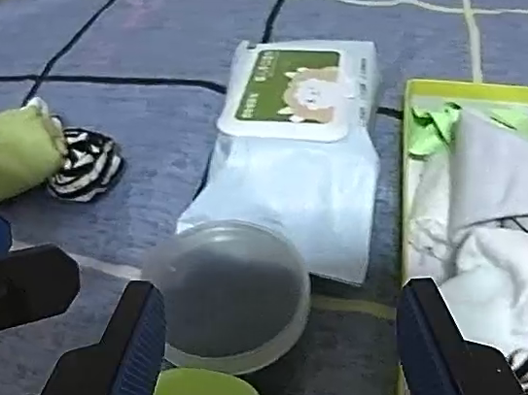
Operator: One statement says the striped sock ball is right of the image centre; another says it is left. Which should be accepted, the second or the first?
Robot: The second.
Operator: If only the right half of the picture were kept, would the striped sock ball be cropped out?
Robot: Yes.
